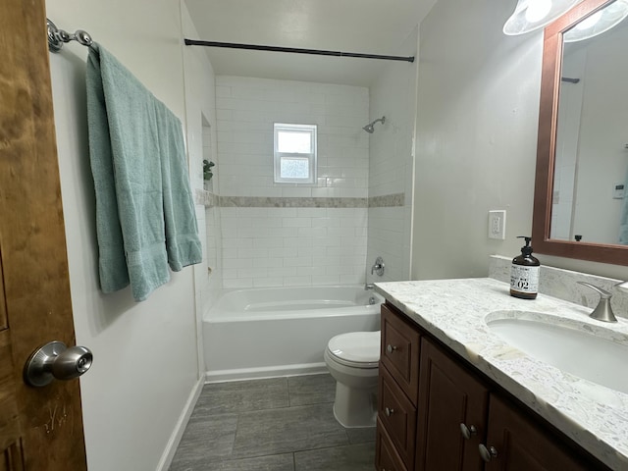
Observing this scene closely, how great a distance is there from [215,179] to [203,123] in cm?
53

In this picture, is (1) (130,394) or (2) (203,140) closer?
(1) (130,394)

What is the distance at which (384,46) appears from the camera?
2078mm

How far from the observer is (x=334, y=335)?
6.79 feet

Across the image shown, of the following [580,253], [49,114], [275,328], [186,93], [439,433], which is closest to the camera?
[49,114]

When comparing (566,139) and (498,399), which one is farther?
(566,139)

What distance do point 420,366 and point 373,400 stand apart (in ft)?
3.24

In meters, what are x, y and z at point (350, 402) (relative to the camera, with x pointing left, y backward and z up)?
(-0.22, -1.54, -0.98)

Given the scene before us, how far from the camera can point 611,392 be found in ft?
1.48

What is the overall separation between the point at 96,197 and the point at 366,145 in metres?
2.58

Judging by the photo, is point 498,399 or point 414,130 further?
point 414,130

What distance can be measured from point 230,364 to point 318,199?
1749 mm

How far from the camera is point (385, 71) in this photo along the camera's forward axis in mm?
2369

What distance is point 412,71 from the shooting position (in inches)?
74.5

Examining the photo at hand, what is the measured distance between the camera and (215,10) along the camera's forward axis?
1.69 meters

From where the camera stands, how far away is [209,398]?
178 centimetres

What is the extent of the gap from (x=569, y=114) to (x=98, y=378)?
1.79 metres

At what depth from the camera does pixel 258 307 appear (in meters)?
2.75

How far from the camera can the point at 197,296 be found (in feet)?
5.98

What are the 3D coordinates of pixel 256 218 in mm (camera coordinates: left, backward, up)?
(604, -2748, 181)

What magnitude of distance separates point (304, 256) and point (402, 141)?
59.0 inches

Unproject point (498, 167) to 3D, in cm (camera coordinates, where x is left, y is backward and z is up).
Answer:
(-84, -119, 31)

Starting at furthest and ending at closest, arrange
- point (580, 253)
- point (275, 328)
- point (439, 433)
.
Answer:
1. point (275, 328)
2. point (580, 253)
3. point (439, 433)
